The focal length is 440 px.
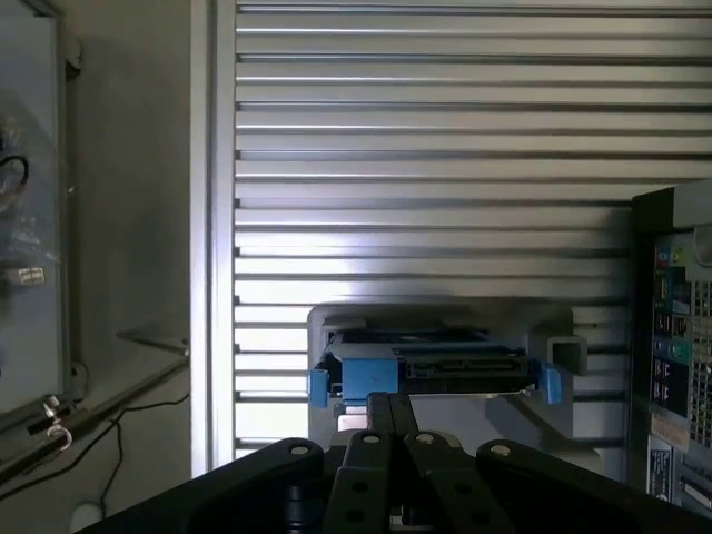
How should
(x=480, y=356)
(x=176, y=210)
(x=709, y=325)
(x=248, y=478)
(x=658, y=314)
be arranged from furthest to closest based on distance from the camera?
(x=176, y=210) > (x=658, y=314) > (x=709, y=325) > (x=480, y=356) > (x=248, y=478)

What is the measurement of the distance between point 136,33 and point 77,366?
0.924 meters

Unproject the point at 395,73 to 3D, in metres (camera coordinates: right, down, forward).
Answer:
(0.033, -0.163, 0.358)

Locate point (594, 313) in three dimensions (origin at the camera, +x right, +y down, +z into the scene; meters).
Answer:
(0.198, 0.034, 0.360)

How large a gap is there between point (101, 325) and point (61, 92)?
61.3cm

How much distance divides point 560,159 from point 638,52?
10.8cm

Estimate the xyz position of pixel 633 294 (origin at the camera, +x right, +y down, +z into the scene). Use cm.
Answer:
(22.5, 1.8, 35.0)

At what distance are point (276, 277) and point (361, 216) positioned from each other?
8.6 centimetres

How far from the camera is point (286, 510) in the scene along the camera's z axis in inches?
3.78

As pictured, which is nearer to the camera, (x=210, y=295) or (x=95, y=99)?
(x=210, y=295)

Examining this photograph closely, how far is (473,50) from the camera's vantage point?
357 mm

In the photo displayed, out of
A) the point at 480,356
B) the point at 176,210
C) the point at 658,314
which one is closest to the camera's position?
the point at 480,356

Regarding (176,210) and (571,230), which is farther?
(176,210)

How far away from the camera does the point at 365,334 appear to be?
303 mm

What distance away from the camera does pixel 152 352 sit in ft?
3.931

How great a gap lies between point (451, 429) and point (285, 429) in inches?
5.36

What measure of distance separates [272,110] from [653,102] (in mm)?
314

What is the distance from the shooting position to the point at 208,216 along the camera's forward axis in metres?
0.363

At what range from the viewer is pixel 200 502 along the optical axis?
80mm

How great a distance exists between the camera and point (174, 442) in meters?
1.202

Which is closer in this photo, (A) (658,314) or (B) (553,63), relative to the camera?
(A) (658,314)

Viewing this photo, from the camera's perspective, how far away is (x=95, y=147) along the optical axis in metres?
1.199

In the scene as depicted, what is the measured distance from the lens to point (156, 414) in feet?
3.946
